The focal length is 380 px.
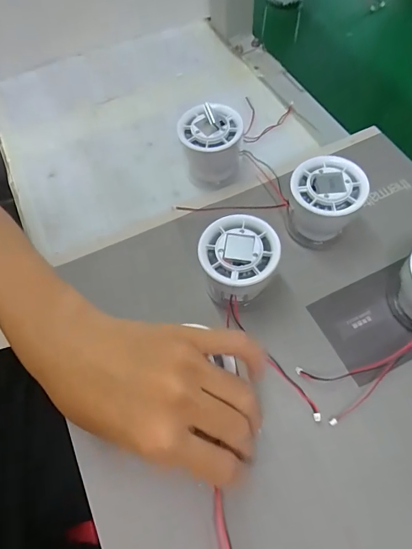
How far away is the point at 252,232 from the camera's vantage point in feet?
0.911

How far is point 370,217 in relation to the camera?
1.121ft

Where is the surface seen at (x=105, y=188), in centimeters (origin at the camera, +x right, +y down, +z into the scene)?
(-10.0, -8.6, 38.0)

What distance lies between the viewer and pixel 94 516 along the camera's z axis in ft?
0.816

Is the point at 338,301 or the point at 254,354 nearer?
the point at 254,354

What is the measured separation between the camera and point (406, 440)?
25.4 centimetres

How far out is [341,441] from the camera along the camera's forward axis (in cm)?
25.8

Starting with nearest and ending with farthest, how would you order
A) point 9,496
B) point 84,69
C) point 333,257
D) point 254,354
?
point 254,354 < point 333,257 < point 9,496 < point 84,69

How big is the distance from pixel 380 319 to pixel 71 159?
1.090 ft

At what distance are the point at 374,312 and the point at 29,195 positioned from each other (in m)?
0.336

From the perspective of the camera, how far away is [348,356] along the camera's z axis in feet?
0.932

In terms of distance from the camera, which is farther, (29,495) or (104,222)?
(29,495)

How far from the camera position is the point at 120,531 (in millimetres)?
248

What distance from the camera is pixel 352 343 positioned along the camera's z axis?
0.289 metres

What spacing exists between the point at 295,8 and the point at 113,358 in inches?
23.33

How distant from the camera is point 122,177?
0.385 meters

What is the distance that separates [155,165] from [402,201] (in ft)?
0.779

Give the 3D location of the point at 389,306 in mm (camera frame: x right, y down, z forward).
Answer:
(144, 25, 299)

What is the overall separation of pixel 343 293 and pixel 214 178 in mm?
161

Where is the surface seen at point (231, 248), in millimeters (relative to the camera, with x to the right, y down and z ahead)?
(18, -18, 272)

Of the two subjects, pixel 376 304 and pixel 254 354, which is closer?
pixel 254 354

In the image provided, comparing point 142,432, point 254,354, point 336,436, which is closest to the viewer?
point 142,432

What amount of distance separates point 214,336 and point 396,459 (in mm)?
157
